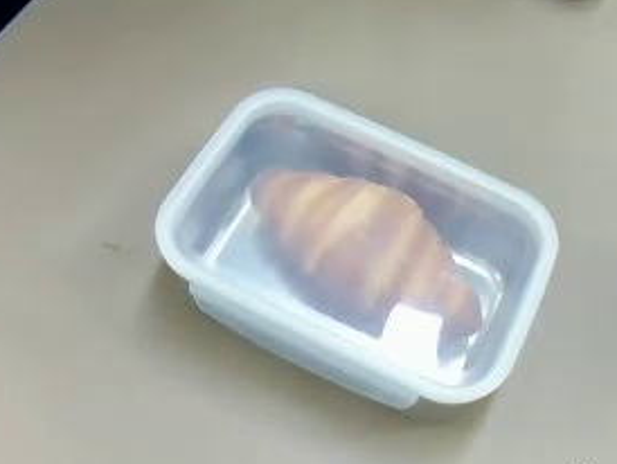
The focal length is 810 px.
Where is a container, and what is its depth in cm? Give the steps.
Position in the image: (377, 260)
Edge pixels: (185, 172), (525, 332)
Span in pixels = √((525 − 185)² + (332 − 172)²) = 376 px
Actual span ≈ 20.6 cm
Depth = focal length × actual span / span in pixels = 810 × 20.6 / 376 = 44.4 cm
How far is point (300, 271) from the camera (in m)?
0.468
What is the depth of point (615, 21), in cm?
62.1
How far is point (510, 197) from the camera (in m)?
0.458
